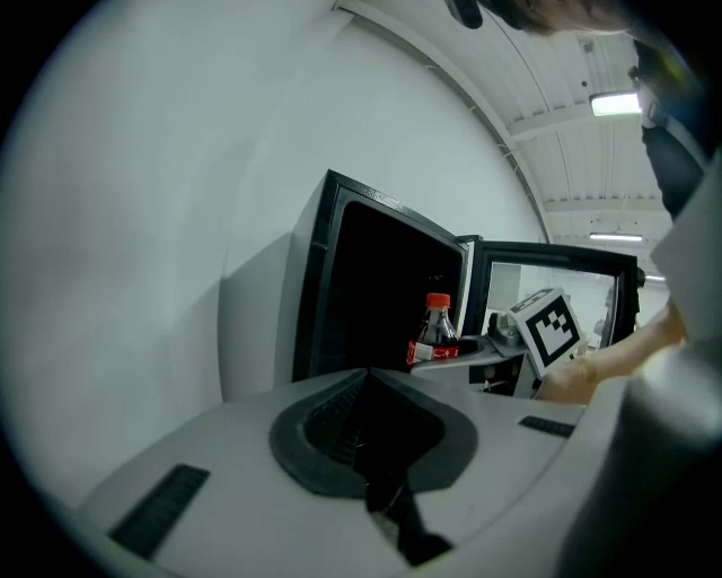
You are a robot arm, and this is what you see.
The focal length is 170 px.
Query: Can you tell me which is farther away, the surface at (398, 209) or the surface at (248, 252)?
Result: surface at (248, 252)
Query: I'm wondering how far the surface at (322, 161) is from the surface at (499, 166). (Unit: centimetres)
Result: 190.2
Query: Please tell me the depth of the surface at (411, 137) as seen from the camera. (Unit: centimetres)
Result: 69.5
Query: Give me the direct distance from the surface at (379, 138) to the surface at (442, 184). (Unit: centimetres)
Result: 43.3
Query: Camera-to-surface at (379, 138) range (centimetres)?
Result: 61.3
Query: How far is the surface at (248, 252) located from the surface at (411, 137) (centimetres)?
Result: 92.9
